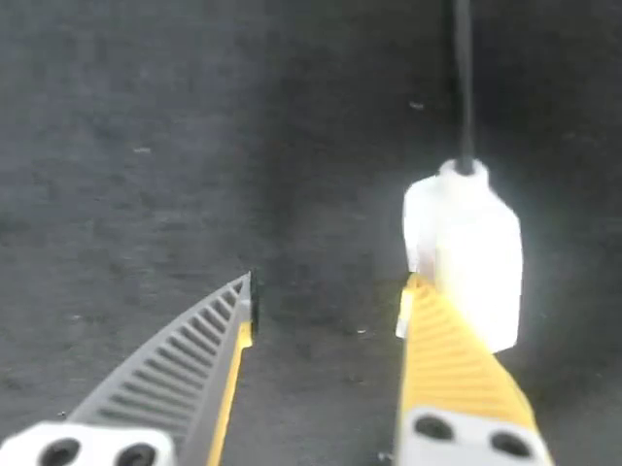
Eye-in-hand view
The vector from the surface at 311,369 to the white corded block near 466,252 has a length of 0.09 metres.
The white corded block near 466,252 lies at roughly 0.10 metres from the camera.
From the camera's viewpoint, the farther of the surface at 161,277 and the surface at 400,50 is the surface at 161,277.
Between the surface at 145,83 and the surface at 109,103, the distance is 0.01 metres.
Between the surface at 145,83 and the surface at 258,285, the one lying at greater depth is the surface at 258,285.
From the look of it, the surface at 109,103 is 0.10 metres from the camera.
Depth-wise, the surface at 311,369 exceeds the surface at 141,194 by 0.05 metres.
Between the surface at 141,194 and the surface at 400,50, the distance is 0.07 metres.
